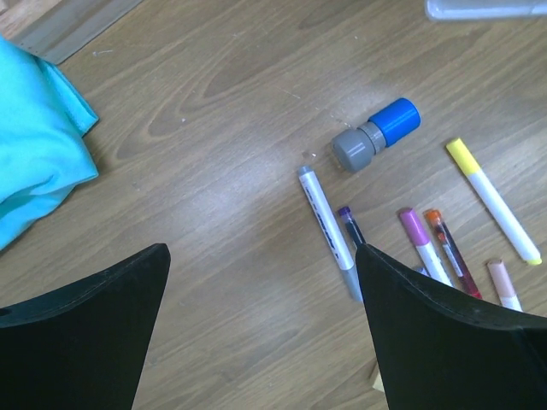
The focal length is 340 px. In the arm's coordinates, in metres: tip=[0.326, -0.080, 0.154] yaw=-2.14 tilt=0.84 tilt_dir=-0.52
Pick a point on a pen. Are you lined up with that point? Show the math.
Pen: at (306, 175)
Going straight down, the gripper lands at: (278, 224)
Gap right in the image: about 0.024 m
Gap up in the image: about 0.041 m
Image right, in the arm's axes = (cos(yaw), sin(yaw)) = (cos(-2.14), sin(-2.14)) = (-0.539, -0.842)
Image up, in the arm's axes = (-sin(yaw), cos(yaw)) = (0.842, -0.539)
Move = gap right * image right + gap up * image up = 0.024 * (-0.539, -0.842) + 0.041 * (0.842, -0.539) = (0.022, -0.042) m
Goal = tip + move = (0.326, -0.080) + (0.022, -0.042) = (0.348, -0.122) m
Length of the move = sqrt(0.022^2 + (-0.042)^2) = 0.047 m
Lined up (within 0.02 m)? 0.047 >= 0.02, so no
